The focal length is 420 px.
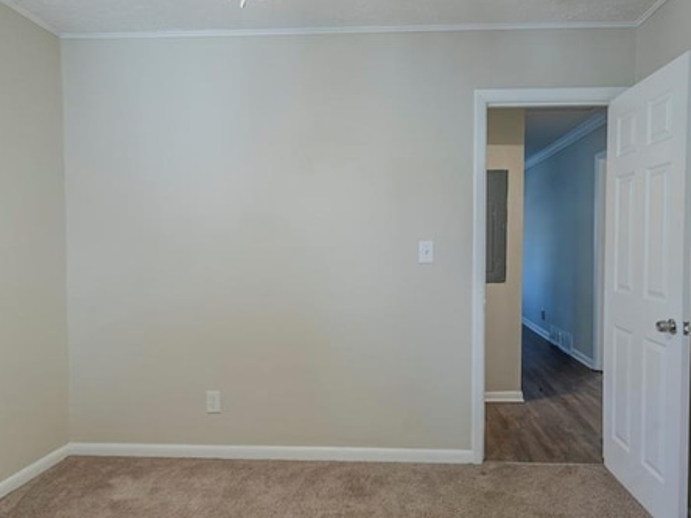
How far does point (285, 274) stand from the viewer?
8.05ft

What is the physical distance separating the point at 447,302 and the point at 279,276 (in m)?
0.96

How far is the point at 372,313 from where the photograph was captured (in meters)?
2.40

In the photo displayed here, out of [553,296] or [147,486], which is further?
[553,296]

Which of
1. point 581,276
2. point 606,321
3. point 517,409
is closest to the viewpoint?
point 606,321

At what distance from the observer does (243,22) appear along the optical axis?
2281 mm

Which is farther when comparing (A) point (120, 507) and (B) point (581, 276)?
(B) point (581, 276)

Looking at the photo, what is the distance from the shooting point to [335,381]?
2.46 meters

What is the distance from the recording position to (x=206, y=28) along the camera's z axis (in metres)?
2.38

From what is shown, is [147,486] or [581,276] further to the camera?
[581,276]

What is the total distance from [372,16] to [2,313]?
7.72 feet

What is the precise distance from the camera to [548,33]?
2.14 meters

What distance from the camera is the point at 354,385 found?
2.44 meters

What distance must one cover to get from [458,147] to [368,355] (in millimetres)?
1270

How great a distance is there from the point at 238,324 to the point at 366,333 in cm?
73

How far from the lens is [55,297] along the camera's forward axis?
257 centimetres

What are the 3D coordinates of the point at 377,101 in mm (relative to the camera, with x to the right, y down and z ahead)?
(188, -876, 2308)

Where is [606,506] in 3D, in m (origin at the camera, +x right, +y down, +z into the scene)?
(1.23, 1.15, 1.91)

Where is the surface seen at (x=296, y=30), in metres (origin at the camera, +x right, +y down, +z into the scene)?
(-0.26, -1.27, 2.33)

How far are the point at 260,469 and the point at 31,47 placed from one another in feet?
8.35

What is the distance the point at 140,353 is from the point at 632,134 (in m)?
2.88

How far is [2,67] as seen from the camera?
2.22 meters

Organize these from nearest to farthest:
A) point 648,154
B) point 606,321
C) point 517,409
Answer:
point 648,154 → point 606,321 → point 517,409
